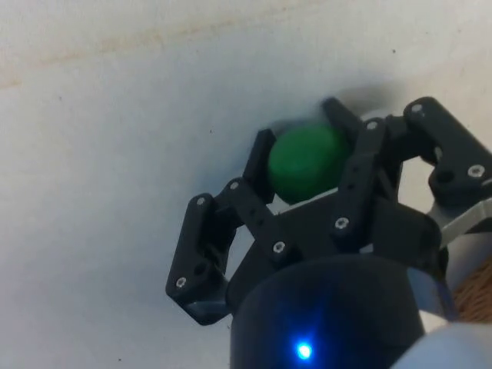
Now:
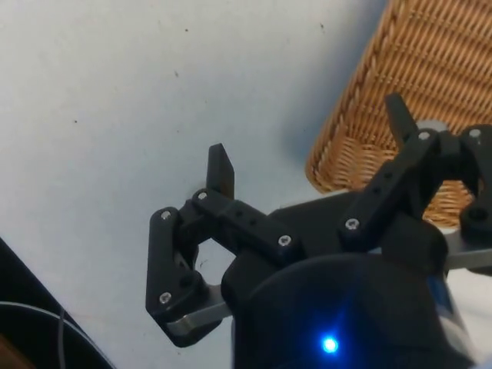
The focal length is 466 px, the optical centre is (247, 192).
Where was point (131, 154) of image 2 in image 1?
out of view
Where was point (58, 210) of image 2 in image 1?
out of view
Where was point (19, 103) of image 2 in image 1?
[65, 348]
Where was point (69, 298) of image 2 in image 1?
out of view
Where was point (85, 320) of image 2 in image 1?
out of view
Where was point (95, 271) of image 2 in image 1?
out of view
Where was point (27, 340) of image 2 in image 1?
out of view
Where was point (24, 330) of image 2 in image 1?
out of view
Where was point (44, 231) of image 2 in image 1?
out of view
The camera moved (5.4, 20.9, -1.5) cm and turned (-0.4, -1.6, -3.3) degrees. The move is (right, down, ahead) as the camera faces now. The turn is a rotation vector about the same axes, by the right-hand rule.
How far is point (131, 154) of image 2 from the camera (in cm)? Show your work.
Match in image 1: out of view, so can't triangulate
Estimated depth ≈ 46.5 cm
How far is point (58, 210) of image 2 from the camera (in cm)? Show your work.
Match in image 1: out of view, so can't triangulate
Estimated depth ≈ 52.9 cm
